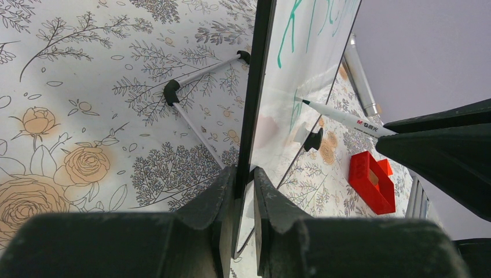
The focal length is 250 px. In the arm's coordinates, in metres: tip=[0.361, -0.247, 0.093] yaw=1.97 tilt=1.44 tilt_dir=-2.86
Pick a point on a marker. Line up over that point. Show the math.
Marker: pixel (367, 127)
Going straight down, the gripper lands at: (178, 202)
Error right in the image: about 0.077 m
Error up in the image: about 0.042 m
Image right, in the arm's axes = (cos(yaw), sin(yaw)) = (cos(1.97), sin(1.97)) = (-0.389, 0.921)
Image up, in the arm's axes = (-sin(yaw), cos(yaw)) = (-0.921, -0.389)
Move = error right * image right + error up * image up = 0.077 * (-0.389, 0.921) + 0.042 * (-0.921, -0.389) = (-0.069, 0.055) m
Goal = tip + move = (0.361, -0.247) + (-0.069, 0.055) = (0.292, -0.192) m
Distance to move = sqrt((-0.069)^2 + 0.055^2) = 0.088 m
Already lined up (within 0.02 m)? 0.088 >= 0.02, so no
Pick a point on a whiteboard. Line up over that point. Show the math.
Whiteboard: pixel (312, 23)
Going straight down, the gripper lands at: (178, 202)
Error right in the image: about -0.003 m
Error up in the image: about 0.071 m
Image right, in the arm's axes = (cos(yaw), sin(yaw)) = (cos(1.97), sin(1.97)) = (-0.389, 0.921)
Image up, in the arm's axes = (-sin(yaw), cos(yaw)) = (-0.921, -0.389)
Move = error right * image right + error up * image up = -0.003 * (-0.389, 0.921) + 0.071 * (-0.921, -0.389) = (-0.064, -0.030) m
Goal = tip + move = (0.361, -0.247) + (-0.064, -0.030) = (0.297, -0.277) m
Distance to move = sqrt((-0.064)^2 + (-0.030)^2) = 0.071 m
Already lined up (within 0.02 m)? 0.071 >= 0.02, so no
